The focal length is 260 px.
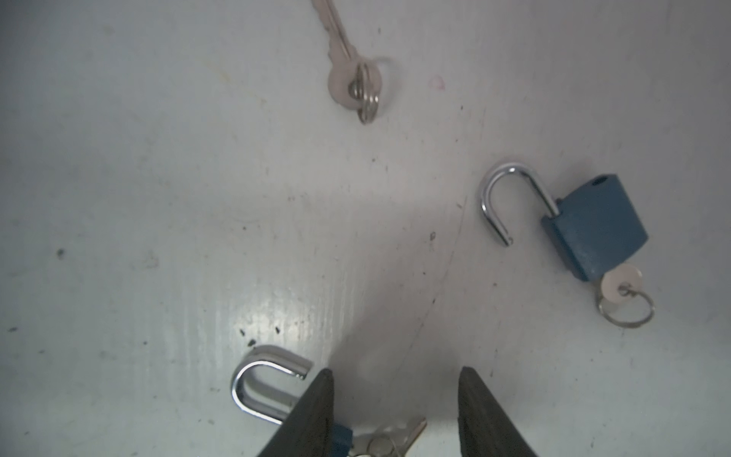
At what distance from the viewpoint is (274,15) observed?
0.254 feet

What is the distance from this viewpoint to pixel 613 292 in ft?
0.312

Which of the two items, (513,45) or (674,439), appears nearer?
(513,45)

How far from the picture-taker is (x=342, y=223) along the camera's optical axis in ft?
0.288

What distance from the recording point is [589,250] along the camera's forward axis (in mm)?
85

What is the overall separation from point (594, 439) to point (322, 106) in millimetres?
161

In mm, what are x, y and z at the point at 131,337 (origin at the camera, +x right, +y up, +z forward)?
(-93, -32, 90)

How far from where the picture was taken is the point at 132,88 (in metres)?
0.078

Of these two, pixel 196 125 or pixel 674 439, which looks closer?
pixel 196 125

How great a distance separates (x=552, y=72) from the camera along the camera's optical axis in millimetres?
85

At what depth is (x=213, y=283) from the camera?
8.8 cm

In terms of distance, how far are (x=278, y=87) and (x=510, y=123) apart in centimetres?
7.7

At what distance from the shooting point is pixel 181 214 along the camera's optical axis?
0.277 feet

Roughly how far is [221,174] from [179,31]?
0.132ft

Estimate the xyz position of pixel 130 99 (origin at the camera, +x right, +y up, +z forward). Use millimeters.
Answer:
(-82, 41, 79)

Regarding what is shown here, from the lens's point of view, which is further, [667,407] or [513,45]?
[667,407]

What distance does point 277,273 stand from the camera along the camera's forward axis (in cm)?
8.9

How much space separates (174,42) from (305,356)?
0.340 ft

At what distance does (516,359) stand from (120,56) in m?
0.162

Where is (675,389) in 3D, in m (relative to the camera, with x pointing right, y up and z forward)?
(0.117, -0.057, 0.104)

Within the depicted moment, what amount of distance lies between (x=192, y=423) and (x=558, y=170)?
16.1 cm
